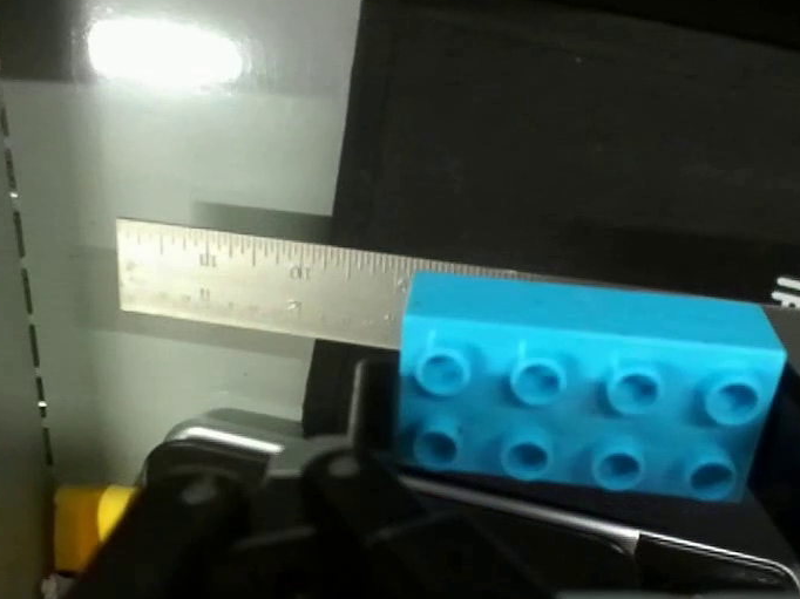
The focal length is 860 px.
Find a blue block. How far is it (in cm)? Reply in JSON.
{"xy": [588, 387], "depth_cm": 14.7}
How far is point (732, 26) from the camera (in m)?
0.193
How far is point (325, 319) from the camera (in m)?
0.216
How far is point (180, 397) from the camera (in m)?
0.271
